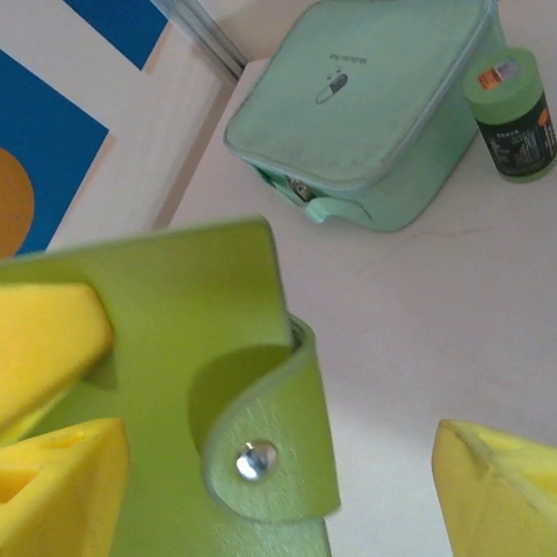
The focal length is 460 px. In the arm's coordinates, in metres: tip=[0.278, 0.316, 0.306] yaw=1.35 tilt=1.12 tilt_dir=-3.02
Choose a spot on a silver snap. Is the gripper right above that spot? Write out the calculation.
Silver snap: pixel (257, 458)
Where the gripper would land: (283, 442)
Offset right in the picture ≈ -0.005 m
Offset up in the picture ≈ -0.003 m
Picture right, in the arm's axes = (cos(yaw), sin(yaw)) = (cos(1.35), sin(1.35)) = (0.219, 0.976)
Picture up, in the arm's axes = (-sin(yaw), cos(yaw)) = (-0.976, 0.219)
Move = offset right × picture right + offset up × picture up = -0.005 × (0.219, 0.976) + (-0.003) × (-0.976, 0.219) = (0.002, -0.006) m
New position = tip + move = (0.278, 0.316) + (0.002, -0.006) = (0.280, 0.310) m
Length of the move = √(0.002² + (-0.006)²) = 0.006 m
Lined up (within 0.02 m)? 0.006 < 0.02, so yes
